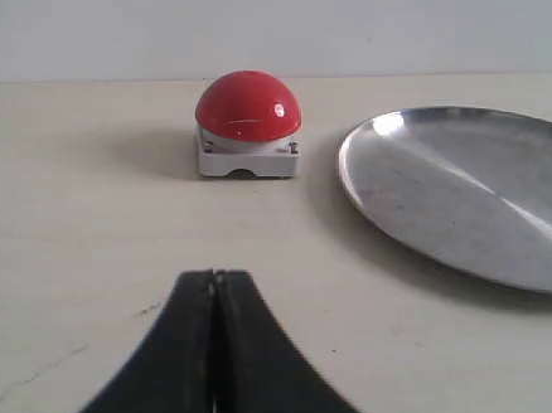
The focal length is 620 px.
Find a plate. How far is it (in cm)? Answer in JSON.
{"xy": [503, 197], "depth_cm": 51.1}
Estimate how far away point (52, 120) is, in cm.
65.2
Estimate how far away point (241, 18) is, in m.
0.718
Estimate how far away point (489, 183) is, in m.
0.529
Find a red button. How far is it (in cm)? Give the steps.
Position in the image: (247, 106)
Opposite edges: (197, 106), (298, 106)
Size in the image = 298 - 197 = 101 px
Real size: about 8.8 cm
Distance from the camera = focal length * real size / size in the image = 620 * 8.8 / 101 = 54.0 cm
